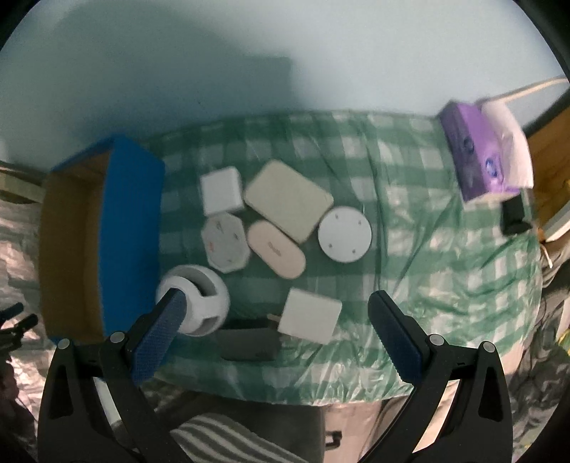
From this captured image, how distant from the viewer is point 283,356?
23.3 cm

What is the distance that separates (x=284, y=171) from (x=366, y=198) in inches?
4.11

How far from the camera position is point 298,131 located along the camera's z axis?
26.6 cm

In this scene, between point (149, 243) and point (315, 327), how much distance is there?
0.242m

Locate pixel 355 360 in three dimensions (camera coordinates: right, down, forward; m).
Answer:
(0.094, 0.155, 0.222)

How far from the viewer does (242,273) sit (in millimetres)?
251

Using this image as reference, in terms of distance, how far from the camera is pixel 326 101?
26.6cm

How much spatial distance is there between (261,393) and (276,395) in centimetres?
1.9

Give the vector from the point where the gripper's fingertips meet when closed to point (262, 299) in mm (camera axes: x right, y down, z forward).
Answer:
(-20, 41, 115)

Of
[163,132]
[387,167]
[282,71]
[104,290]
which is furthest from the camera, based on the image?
[163,132]

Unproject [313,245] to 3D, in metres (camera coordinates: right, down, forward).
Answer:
(0.040, 0.015, 0.248)

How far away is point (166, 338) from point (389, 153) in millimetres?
308

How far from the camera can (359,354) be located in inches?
8.77

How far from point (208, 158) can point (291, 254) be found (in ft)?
0.552

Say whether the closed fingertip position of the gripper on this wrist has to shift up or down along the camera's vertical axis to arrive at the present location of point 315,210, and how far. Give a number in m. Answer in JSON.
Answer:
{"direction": "up", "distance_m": 0.062}

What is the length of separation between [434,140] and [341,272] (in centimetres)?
25.6

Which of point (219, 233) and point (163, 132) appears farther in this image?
point (163, 132)

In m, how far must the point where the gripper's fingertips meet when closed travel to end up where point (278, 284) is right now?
0.118

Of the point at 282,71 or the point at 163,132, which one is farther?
the point at 163,132

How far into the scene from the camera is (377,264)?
0.235 metres

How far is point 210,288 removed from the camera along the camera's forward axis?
228mm

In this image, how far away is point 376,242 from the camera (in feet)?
0.783

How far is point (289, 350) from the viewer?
0.233 metres

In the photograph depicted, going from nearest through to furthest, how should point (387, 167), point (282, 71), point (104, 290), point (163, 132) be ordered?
point (104, 290)
point (282, 71)
point (387, 167)
point (163, 132)

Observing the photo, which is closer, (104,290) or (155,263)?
(104,290)

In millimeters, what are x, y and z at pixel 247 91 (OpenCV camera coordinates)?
(-40, -185, 243)

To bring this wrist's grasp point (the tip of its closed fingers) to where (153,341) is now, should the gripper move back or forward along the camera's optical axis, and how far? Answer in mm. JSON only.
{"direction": "back", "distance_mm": 60}
